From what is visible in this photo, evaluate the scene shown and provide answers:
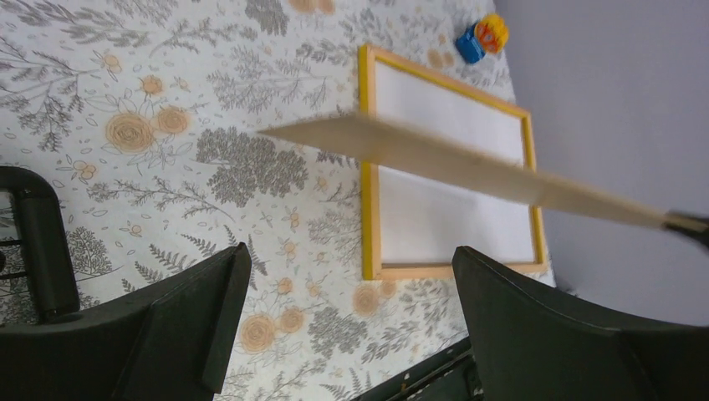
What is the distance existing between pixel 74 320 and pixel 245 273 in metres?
0.071

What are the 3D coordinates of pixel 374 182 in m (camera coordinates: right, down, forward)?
(0.024, -0.030, 0.488)

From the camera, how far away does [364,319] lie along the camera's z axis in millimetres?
463

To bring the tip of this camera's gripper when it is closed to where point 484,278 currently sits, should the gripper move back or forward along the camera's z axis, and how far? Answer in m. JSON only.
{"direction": "back", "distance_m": 0.036}

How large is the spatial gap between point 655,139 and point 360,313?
633 millimetres

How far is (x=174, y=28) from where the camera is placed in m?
0.380

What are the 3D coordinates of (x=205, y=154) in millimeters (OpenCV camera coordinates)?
(-159, -52, 378)

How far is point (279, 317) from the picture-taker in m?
0.399

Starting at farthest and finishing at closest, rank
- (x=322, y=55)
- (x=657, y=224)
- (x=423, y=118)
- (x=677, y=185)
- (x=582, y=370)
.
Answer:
(x=677, y=185) > (x=423, y=118) > (x=322, y=55) > (x=657, y=224) > (x=582, y=370)

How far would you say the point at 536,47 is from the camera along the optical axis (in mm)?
788

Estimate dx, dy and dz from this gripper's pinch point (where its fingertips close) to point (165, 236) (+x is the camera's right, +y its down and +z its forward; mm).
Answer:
(-182, 13, 196)

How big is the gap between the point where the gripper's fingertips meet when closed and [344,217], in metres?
0.321

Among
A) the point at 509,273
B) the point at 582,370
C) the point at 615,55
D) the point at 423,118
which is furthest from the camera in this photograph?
the point at 615,55

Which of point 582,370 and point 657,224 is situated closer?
point 582,370

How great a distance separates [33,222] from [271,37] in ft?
1.041

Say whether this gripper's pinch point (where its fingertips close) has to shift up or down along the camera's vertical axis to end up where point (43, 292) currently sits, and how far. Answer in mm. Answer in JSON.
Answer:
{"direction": "down", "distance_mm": 49}

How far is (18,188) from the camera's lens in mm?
270

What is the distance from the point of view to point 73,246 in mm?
303

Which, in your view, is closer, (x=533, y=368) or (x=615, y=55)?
(x=533, y=368)

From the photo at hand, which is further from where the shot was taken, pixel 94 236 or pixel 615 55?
pixel 615 55

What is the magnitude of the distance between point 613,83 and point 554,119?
0.400ft

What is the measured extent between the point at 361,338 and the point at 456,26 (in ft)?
1.951

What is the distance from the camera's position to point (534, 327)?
82 mm

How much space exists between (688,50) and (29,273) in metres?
0.931

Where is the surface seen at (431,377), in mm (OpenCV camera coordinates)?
(108, 249, 515)

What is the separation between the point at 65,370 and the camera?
56mm

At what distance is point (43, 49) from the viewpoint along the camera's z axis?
313 mm
